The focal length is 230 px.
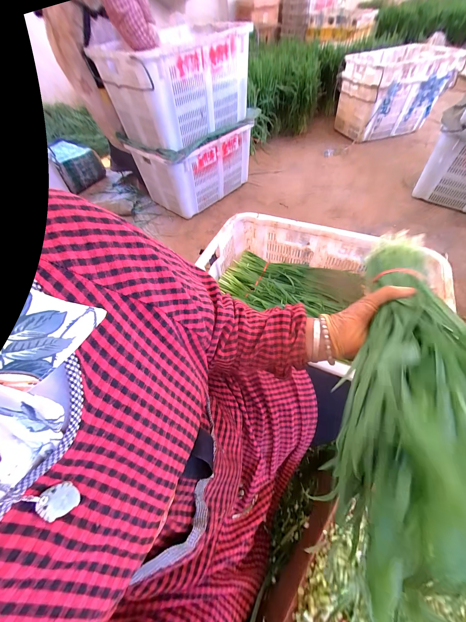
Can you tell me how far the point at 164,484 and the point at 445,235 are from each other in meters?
1.733

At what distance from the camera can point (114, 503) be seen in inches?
6.92

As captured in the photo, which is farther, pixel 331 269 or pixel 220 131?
pixel 220 131

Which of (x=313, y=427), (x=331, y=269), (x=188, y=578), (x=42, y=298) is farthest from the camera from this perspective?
(x=331, y=269)

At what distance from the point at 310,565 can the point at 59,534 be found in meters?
0.407

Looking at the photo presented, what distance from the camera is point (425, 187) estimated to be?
4.440ft

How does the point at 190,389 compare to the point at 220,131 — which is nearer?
the point at 190,389

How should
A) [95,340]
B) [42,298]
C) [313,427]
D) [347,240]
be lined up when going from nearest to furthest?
[42,298] → [95,340] → [313,427] → [347,240]

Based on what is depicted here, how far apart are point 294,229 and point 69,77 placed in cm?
139.5

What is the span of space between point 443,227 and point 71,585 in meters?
1.839

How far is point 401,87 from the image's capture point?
5.291 feet

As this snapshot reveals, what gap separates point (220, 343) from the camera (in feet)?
1.049

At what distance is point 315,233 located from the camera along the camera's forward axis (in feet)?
2.557

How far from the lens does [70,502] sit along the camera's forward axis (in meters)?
0.160

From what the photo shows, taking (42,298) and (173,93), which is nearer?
(42,298)

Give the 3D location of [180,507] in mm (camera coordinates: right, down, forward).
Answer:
(-62, 231, 266)

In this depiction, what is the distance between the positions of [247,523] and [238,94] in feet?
5.820

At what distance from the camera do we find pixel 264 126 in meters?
1.854

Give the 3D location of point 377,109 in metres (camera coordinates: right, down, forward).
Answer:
(1.093, -1.522, 1.708)

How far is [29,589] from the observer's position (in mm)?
139

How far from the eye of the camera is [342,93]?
1.783 metres

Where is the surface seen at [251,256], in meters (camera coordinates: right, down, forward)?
(0.077, -0.226, 0.933)

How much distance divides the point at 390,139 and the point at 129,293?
2.838m
